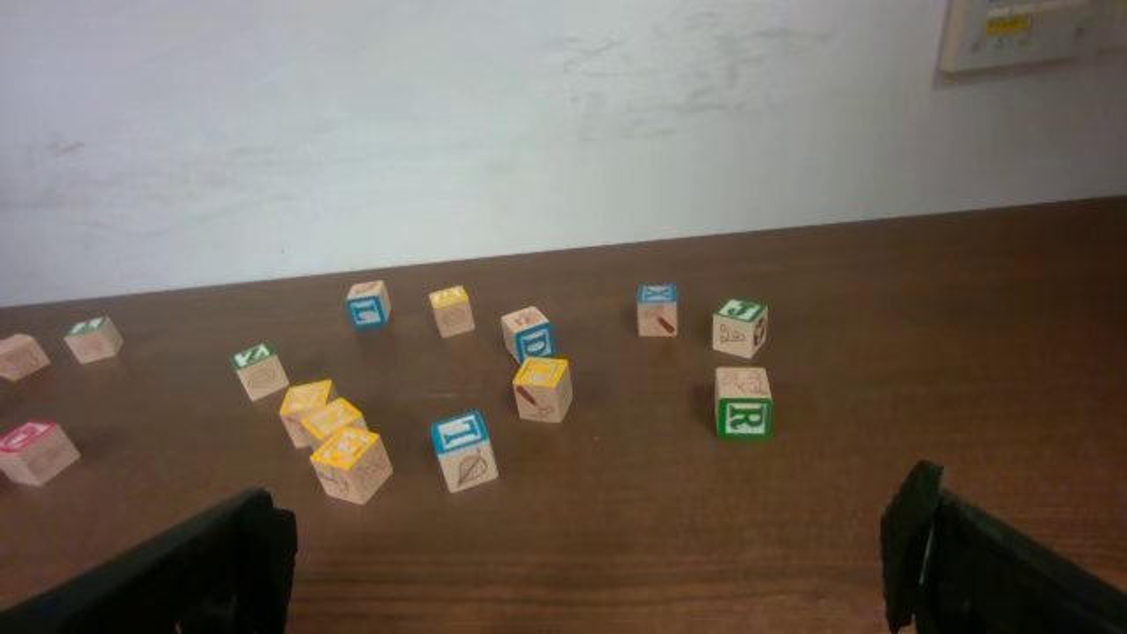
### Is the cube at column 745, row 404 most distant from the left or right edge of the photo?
left

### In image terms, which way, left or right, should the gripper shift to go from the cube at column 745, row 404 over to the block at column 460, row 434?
left

